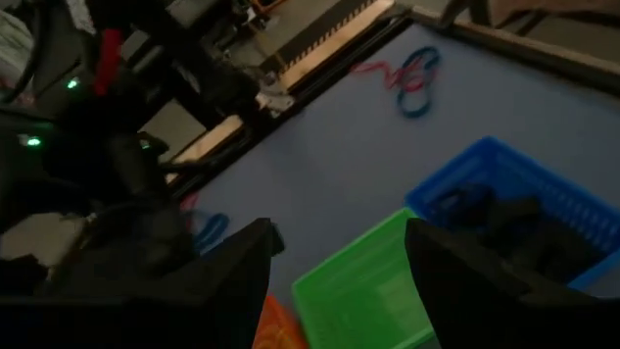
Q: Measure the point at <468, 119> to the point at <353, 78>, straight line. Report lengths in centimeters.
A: 25.9
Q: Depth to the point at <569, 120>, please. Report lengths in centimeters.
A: 36.1
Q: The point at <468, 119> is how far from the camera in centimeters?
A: 43.2
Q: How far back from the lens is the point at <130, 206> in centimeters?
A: 22.9
